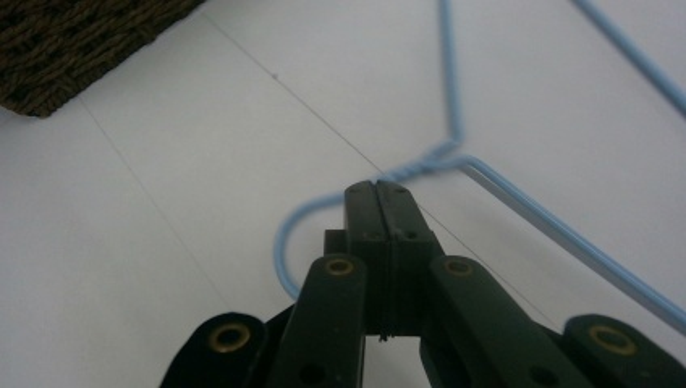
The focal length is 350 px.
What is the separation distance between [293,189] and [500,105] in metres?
0.110

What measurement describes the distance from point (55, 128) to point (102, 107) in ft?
0.096

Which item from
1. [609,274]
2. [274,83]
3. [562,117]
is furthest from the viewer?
[274,83]

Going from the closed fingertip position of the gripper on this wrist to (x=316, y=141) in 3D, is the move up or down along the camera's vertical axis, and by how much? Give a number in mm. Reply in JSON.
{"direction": "up", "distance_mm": 33}

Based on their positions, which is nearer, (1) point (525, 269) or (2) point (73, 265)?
(1) point (525, 269)

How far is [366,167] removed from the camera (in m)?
0.170

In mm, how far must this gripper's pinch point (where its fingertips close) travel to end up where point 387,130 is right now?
75

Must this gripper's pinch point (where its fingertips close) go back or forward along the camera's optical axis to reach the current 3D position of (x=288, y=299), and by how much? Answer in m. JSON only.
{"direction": "forward", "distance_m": 0.039}

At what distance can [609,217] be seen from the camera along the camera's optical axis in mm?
147

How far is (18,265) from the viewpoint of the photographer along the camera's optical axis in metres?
0.174

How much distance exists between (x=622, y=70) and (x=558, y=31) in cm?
3.6

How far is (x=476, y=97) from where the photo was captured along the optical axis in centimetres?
17.6

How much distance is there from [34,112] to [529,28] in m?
0.282

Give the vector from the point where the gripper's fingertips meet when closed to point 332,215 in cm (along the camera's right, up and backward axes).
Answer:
(-1.3, -0.4, -5.1)

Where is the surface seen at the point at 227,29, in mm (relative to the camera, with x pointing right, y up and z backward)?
(-71, 101, -215)

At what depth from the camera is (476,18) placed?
0.195 meters

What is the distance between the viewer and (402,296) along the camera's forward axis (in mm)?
76

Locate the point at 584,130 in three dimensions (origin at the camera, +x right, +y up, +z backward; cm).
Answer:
(11.3, 2.9, -16.2)

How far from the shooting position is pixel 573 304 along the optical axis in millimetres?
136

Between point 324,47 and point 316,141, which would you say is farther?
point 324,47

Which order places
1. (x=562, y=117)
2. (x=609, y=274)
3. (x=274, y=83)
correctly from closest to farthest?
(x=609, y=274), (x=562, y=117), (x=274, y=83)

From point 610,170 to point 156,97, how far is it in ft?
0.775

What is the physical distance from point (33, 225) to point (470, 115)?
231mm

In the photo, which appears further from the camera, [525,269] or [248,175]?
[248,175]

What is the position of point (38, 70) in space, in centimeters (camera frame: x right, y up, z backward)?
(-16.5, 6.7, -19.0)

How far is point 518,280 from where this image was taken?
142 mm

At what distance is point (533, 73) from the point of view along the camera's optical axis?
0.581 feet
